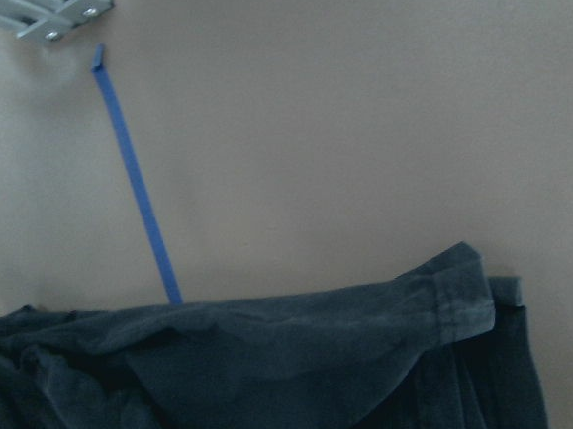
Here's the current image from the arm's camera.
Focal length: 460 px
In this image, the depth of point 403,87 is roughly 0.237 meters.
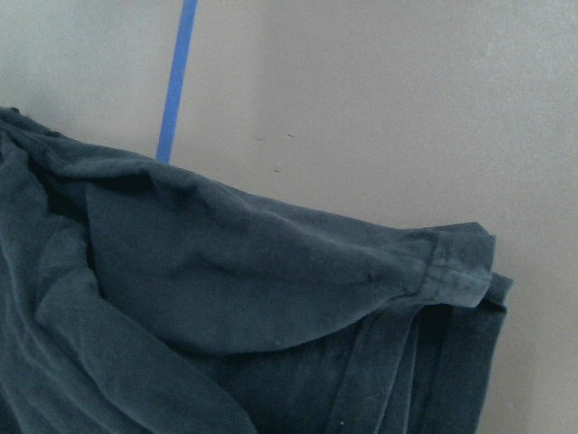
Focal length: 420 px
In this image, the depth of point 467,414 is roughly 0.180 meters.
